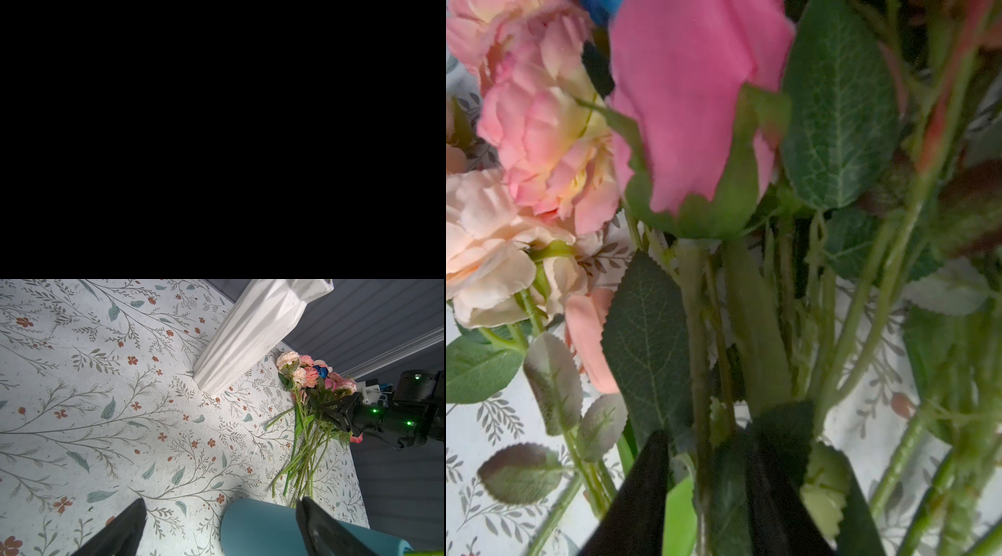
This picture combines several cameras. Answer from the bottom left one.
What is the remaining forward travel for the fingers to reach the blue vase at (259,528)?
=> 2.3 in
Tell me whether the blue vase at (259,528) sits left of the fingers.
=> no
